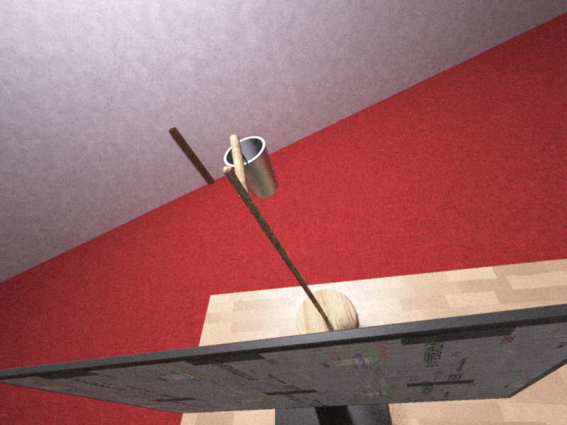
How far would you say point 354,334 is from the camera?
0.202 metres

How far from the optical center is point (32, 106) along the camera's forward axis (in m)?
1.864

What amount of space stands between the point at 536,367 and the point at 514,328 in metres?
0.142

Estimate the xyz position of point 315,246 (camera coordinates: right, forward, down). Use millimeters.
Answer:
(200, 1770, 214)

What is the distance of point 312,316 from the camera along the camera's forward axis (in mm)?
653

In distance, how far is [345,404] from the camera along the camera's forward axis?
17.74 inches

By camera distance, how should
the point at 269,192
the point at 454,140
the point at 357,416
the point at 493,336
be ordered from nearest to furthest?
1. the point at 493,336
2. the point at 269,192
3. the point at 357,416
4. the point at 454,140

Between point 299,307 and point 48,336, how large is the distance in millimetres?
2381

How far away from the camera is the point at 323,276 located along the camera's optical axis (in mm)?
1617

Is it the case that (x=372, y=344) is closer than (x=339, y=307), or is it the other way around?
(x=372, y=344)

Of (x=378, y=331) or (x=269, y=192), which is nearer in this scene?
(x=378, y=331)

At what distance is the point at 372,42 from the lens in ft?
7.041

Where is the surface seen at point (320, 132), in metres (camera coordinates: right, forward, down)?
(0.337, 2.524, -0.728)

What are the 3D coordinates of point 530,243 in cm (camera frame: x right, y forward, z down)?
(119.7, 135.1, 14.9)

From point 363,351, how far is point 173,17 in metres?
2.151

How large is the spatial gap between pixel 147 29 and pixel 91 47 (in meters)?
0.365

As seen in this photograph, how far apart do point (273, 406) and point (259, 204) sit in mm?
1774

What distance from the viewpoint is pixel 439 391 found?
0.361 metres

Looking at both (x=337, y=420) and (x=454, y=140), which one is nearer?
(x=337, y=420)

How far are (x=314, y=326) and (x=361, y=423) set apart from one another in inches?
7.67

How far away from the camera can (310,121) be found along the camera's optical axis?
8.089 feet

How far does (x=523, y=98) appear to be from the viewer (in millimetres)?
1949

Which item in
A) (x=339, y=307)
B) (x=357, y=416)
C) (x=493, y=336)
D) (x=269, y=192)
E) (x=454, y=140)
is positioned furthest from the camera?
(x=454, y=140)
